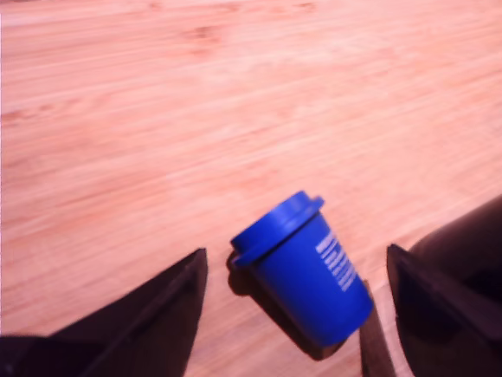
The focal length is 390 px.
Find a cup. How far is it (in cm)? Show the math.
Position in the image: (289, 249)
Opposite edges: (266, 215), (353, 331)
Size in pixels = √((353 − 266)² + (331 − 215)²) = 145 px
Actual size ≈ 4.4 cm
Distance from the camera = focal length × actual size ÷ size in pixels = 390 × 4.4 ÷ 145 = 11.8 cm
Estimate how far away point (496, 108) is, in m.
0.226
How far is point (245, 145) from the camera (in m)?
0.166
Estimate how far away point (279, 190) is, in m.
0.162
